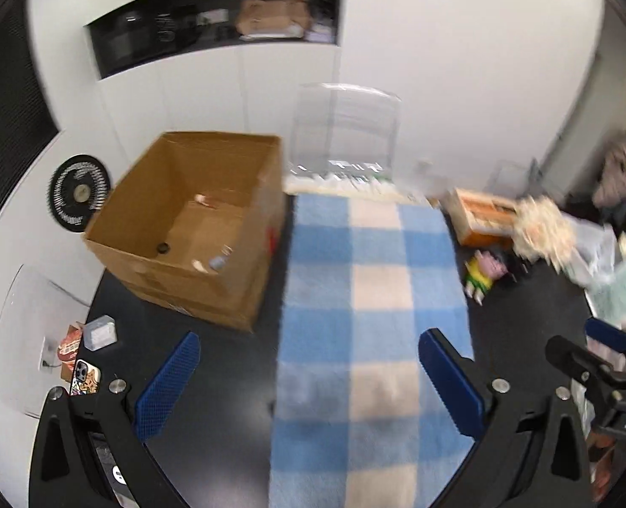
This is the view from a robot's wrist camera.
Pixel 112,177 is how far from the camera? Roughly 1.164 meters.
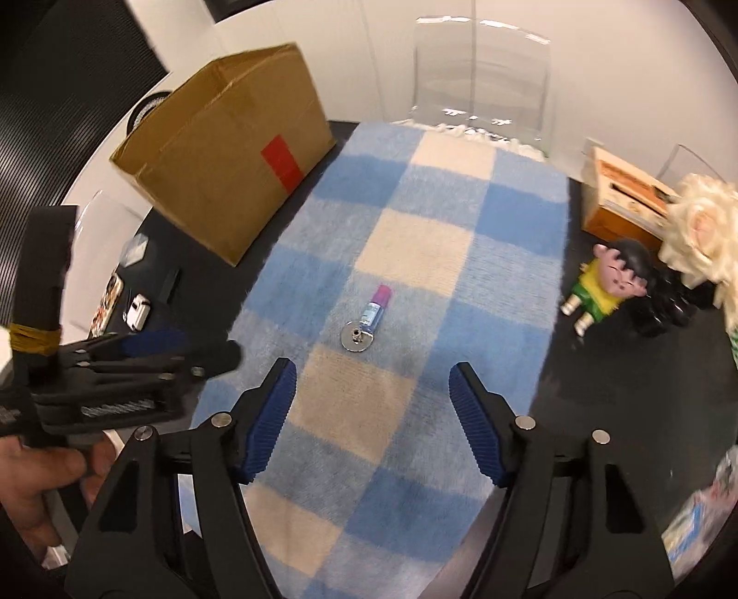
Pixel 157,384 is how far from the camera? Roughly 0.092 meters.
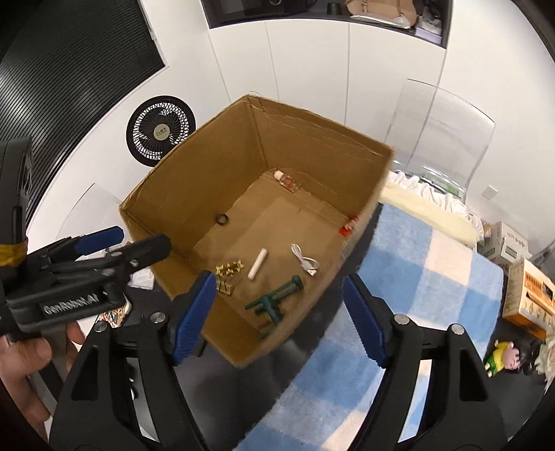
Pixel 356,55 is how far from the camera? Roughly 0.690 meters.
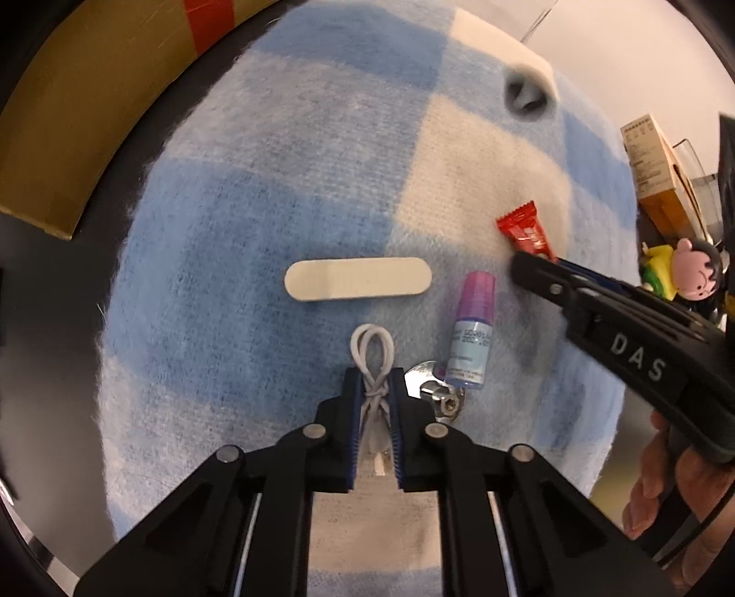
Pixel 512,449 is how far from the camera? Roughly 0.065 meters.
